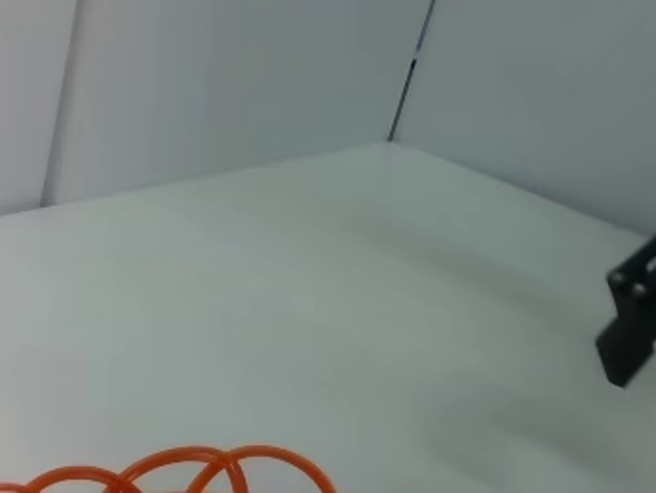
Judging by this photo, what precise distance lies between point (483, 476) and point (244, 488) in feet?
0.48

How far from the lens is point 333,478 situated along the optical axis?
0.42 m

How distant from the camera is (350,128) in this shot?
2.815ft

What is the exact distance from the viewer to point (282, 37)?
72.7 centimetres

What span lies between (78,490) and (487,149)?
23.24 inches

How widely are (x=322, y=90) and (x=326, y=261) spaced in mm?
203

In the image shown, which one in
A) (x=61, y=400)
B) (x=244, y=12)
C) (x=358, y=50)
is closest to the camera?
(x=61, y=400)

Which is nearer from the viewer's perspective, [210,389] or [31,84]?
[210,389]

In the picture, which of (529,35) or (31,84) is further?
(529,35)

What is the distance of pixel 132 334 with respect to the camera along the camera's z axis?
48.6cm

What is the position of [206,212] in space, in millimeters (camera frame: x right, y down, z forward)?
(-68, -19, 651)

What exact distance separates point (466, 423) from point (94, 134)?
0.827 feet

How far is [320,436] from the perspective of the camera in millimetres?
446

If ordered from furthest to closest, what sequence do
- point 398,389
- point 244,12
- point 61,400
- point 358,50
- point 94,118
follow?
point 358,50 > point 244,12 > point 94,118 > point 398,389 > point 61,400

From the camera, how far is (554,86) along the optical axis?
2.858 feet

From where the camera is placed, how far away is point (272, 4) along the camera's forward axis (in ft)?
2.31

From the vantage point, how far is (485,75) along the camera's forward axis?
0.89 meters

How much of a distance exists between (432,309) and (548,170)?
0.31 meters

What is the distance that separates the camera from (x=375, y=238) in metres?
0.69

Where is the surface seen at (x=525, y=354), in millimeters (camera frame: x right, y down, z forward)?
(99, 54, 579)

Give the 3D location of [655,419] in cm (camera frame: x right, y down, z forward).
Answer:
(15.4, 8.2, 54.7)

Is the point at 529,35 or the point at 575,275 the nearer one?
the point at 575,275

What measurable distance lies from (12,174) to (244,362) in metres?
0.16
